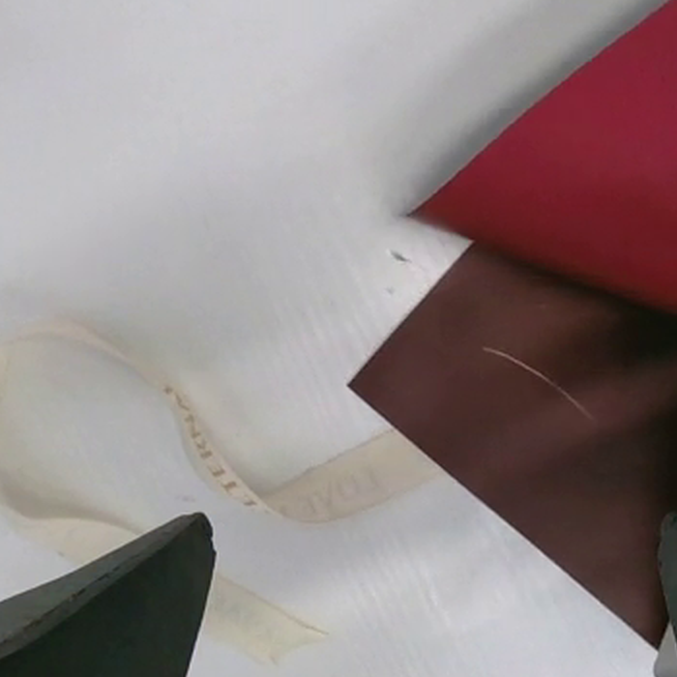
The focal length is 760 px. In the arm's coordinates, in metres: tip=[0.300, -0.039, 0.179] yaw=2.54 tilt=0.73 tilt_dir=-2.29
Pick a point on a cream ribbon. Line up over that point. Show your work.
Cream ribbon: at (383, 467)
Where the gripper would land: (398, 423)
Gap right in the picture ≈ -0.007 m
Gap up in the picture ≈ -0.018 m
Picture right, in the arm's axes = (cos(yaw), sin(yaw)) = (cos(2.54), sin(2.54)) = (-0.824, 0.566)
Picture up, in the arm's axes = (-sin(yaw), cos(yaw)) = (-0.566, -0.824)
Move = gap right × picture right + gap up × picture up = -0.007 × (-0.824, 0.566) + (-0.018) × (-0.566, -0.824) = (0.016, 0.011) m
New position = tip + move = (0.300, -0.039) + (0.016, 0.011) = (0.316, -0.028) m
Length of the move = √(0.016² + 0.011²) = 0.019 m
Lined up already (within 0.02 m)? 0.019 < 0.02, so yes
